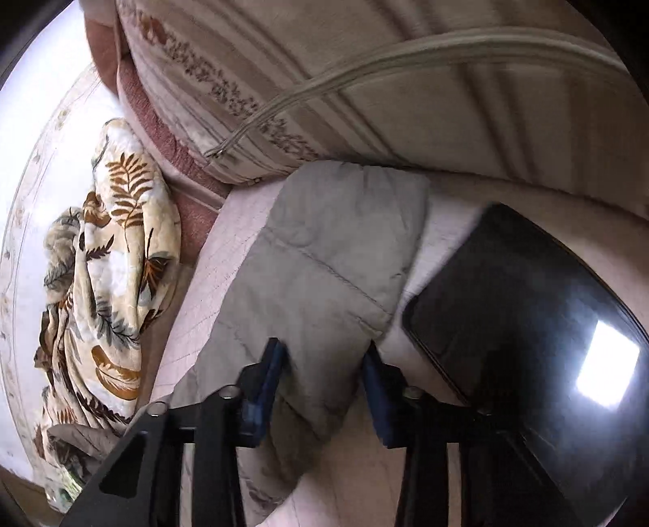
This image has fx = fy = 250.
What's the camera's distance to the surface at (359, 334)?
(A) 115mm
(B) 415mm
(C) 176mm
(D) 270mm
(A)
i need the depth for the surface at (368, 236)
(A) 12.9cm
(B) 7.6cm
(A)
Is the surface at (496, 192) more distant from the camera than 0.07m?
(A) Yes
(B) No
(A)
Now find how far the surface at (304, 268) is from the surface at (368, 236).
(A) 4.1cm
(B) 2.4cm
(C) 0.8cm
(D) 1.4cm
(A)
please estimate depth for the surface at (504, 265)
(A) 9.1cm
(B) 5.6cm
(A)
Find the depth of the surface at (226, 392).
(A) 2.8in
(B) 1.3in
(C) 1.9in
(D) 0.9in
(A)
